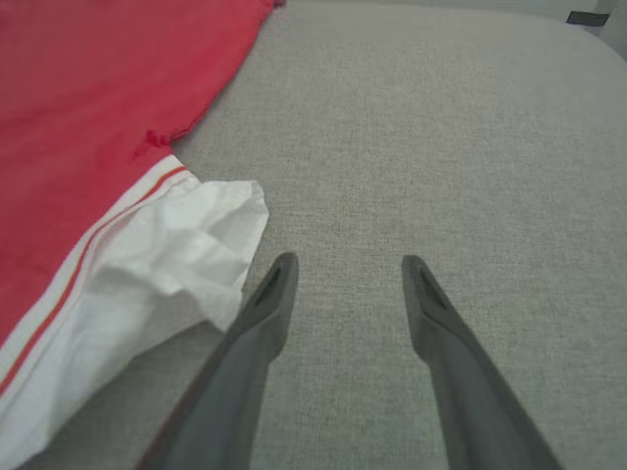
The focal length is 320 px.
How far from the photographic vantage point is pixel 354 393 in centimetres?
12.3

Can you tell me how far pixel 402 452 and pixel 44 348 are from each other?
148mm

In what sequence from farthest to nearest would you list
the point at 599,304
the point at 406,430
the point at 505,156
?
1. the point at 505,156
2. the point at 599,304
3. the point at 406,430

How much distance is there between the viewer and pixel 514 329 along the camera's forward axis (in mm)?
132

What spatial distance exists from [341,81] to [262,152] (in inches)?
3.48

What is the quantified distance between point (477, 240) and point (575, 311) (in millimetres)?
52

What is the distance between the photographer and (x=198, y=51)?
0.803 feet

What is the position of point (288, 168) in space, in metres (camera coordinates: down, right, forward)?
(-0.038, -0.014, 0.182)

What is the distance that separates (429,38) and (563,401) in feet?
0.94

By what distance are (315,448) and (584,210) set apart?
0.18 m

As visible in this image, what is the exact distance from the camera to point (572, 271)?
0.476 feet

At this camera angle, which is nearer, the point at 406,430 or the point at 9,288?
the point at 406,430

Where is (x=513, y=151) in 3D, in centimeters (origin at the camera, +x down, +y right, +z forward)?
(-5.2, 12.3, 18.7)

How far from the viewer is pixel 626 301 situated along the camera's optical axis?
0.445ft

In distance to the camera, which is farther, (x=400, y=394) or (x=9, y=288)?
(x=9, y=288)

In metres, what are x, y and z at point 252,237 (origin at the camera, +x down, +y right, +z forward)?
(0.001, -0.029, 0.158)

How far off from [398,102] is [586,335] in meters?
0.17

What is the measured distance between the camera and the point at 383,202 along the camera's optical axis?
16.8 cm

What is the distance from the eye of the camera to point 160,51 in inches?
9.65

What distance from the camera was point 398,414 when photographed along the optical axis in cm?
11.8

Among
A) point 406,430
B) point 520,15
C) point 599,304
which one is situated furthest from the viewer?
point 520,15

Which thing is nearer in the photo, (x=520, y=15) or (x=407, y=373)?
(x=407, y=373)

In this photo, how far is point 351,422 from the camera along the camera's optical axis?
0.12 metres
